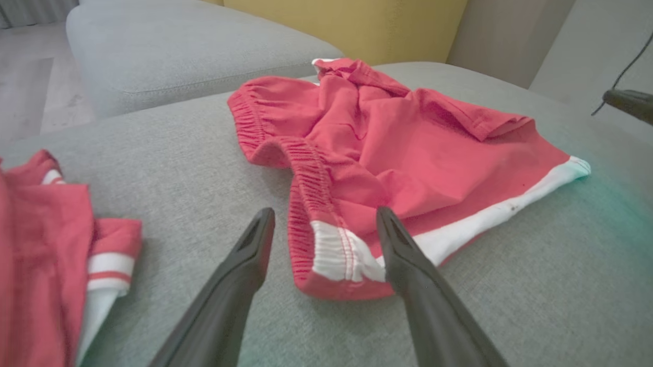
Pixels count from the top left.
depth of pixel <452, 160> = 19.7 centimetres
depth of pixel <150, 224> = 14.3 centimetres
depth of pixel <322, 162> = 13.2 centimetres
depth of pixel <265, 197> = 16.6 centimetres
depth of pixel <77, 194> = 12.6 centimetres
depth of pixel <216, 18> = 73.7 centimetres
